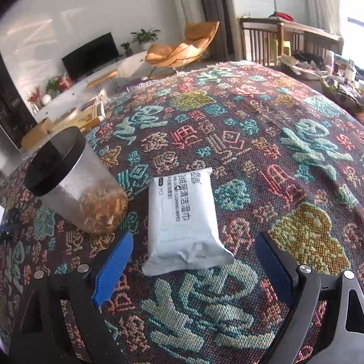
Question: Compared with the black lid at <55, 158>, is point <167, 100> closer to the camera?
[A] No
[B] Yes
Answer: [A]

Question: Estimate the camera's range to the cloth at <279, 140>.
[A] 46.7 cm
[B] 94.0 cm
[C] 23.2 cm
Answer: [C]

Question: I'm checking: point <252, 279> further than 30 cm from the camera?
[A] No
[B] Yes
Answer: [A]

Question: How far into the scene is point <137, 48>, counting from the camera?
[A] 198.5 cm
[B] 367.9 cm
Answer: [A]

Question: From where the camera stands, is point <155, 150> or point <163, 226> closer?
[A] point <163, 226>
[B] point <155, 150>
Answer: [A]

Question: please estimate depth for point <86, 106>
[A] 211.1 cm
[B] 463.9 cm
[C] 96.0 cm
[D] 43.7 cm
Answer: [A]

